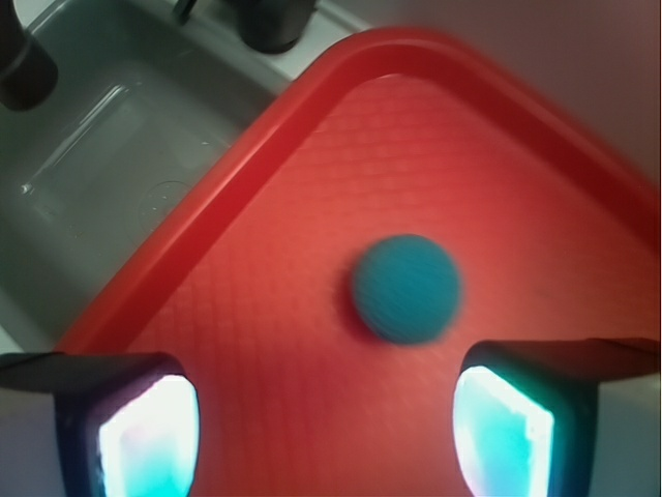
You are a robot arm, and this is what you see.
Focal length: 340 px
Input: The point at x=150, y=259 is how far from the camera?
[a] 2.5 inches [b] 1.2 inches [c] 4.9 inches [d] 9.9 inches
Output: [c] 4.9 inches
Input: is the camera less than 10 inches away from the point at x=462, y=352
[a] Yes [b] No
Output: [a] Yes
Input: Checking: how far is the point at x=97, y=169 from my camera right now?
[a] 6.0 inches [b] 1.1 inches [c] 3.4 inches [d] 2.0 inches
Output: [a] 6.0 inches
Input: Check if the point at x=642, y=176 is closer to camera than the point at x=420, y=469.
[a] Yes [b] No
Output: [b] No
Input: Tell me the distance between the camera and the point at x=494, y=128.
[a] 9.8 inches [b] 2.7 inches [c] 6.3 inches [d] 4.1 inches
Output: [c] 6.3 inches
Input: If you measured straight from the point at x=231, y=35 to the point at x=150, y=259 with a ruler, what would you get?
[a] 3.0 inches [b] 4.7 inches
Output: [b] 4.7 inches
